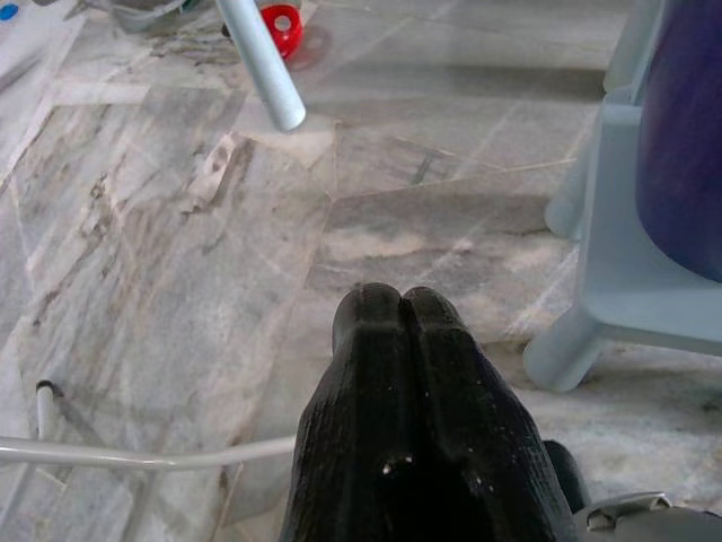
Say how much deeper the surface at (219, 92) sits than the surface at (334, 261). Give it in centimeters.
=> Approximately 25.2 cm
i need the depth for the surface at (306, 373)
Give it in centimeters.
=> Approximately 77.3 cm
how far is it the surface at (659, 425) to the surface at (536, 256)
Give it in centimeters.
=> Approximately 29.0 cm
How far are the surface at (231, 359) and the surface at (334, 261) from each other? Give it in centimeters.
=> Approximately 25.3 cm
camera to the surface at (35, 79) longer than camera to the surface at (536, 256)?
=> Yes
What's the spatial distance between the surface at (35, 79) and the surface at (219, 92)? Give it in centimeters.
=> Approximately 64.2 cm
